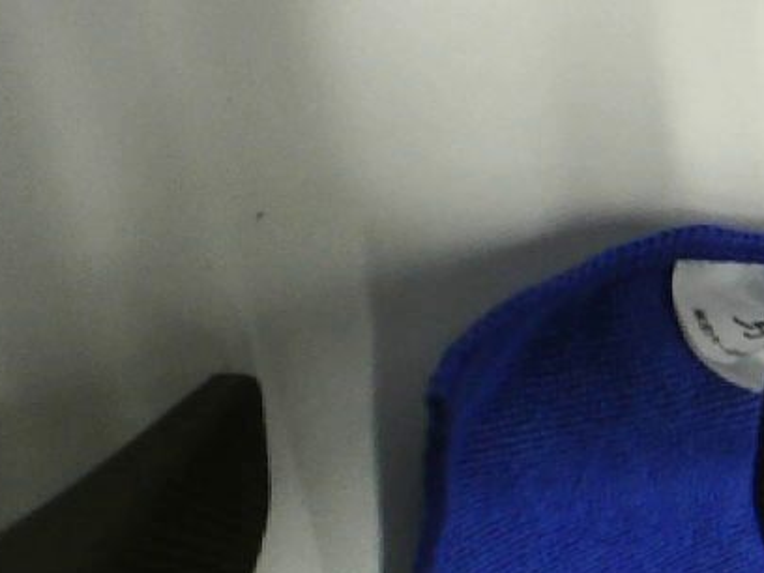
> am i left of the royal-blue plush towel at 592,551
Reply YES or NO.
YES
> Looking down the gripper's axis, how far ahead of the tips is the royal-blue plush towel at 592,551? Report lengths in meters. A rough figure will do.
0.02
